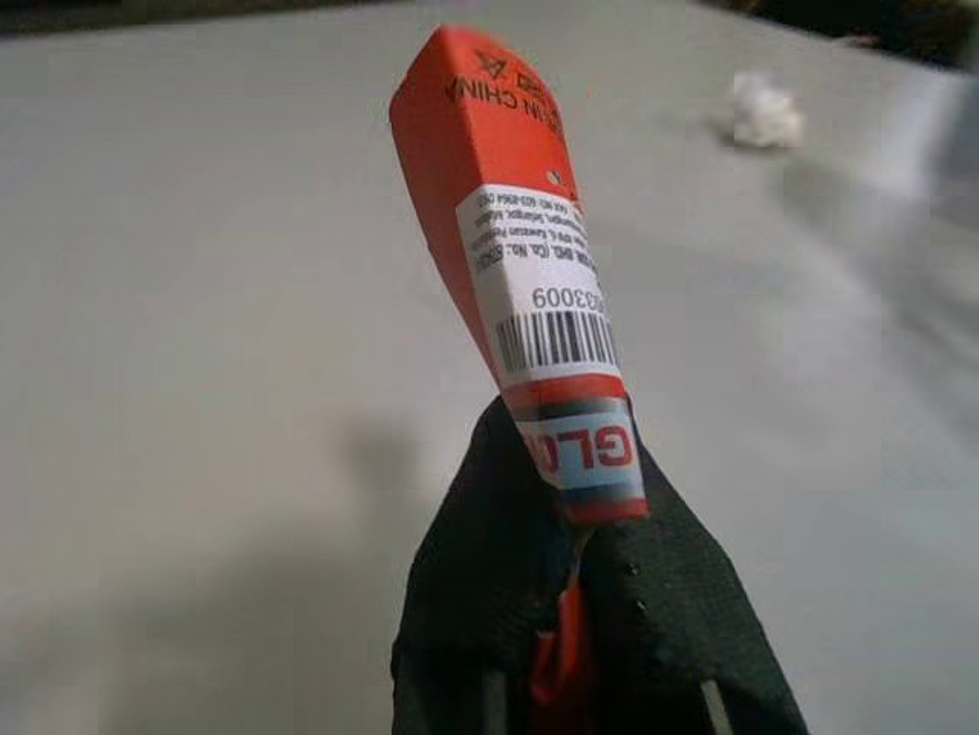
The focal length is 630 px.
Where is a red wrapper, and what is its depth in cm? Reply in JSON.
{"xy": [520, 261], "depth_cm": 5.9}
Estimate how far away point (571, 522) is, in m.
0.06
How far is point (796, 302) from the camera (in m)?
0.32
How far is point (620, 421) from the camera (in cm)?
6.2
